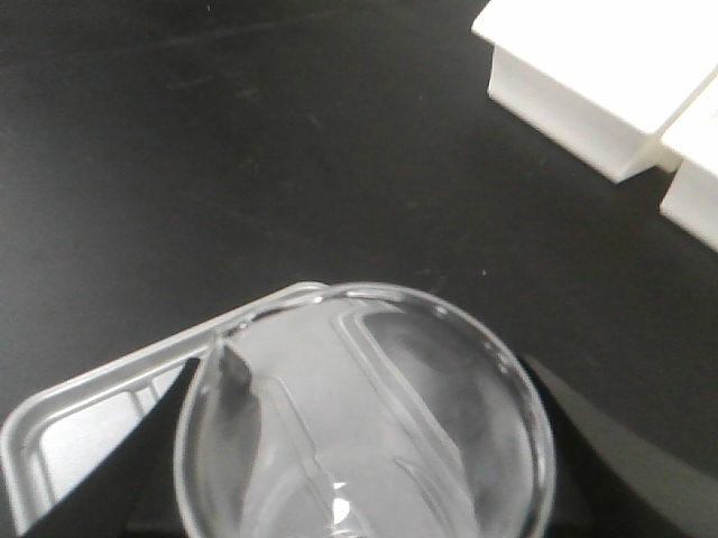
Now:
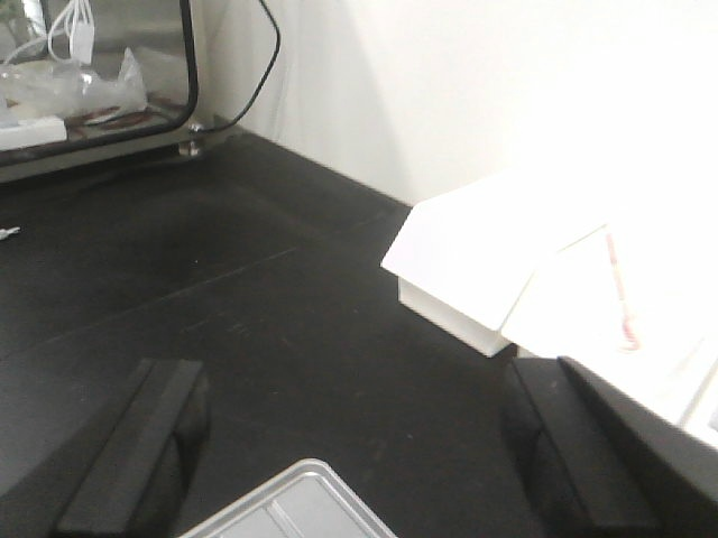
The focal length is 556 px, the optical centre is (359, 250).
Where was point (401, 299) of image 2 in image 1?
[491, 91]
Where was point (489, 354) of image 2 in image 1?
[618, 179]
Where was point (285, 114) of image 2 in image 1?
out of view
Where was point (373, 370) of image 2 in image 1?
[437, 176]
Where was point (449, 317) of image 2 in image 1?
[565, 117]
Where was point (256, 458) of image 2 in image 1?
[244, 268]
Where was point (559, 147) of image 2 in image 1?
out of view
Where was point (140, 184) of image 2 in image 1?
out of view
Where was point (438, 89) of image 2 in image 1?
out of view
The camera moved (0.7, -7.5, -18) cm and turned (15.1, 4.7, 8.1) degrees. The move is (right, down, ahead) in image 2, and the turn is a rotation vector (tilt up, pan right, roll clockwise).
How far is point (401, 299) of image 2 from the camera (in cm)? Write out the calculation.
Same point in image 1: (491, 91)
Lens distortion: small
Without the rotation = (491, 91) rotated by (-15.1, -4.7, -8.1) degrees = (427, 230)
Disparity in y = 230 − 299 = -69 px
Pixels from centre = 230 − 250 = -20 px
Depth = (focal length × move down − pixels from centre × move ahead) / disparity = (556 × (-7.5) − (-20) × (-18)) / (-69) = (-4170 − 360) / (-69) = -4530 / (-69) = 65.7 cm
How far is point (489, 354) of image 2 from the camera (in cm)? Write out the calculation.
Same point in image 1: (618, 179)
Lens distortion: small
Without the rotation = (618, 179) rotated by (-15.1, -4.7, -8.1) degrees = (561, 294)
Disparity in x = 561 − 489 = 72 px
Pixels from centre = 561 − 359 = 202 px
Depth = (focal length × move right − pixels from centre × move ahead) / disparity = (556 × 0.7 − 202 × (-18)) / 72 = (389.2 − (-3636)) / 72 = 4025.2 / 72 = 55.9 cm
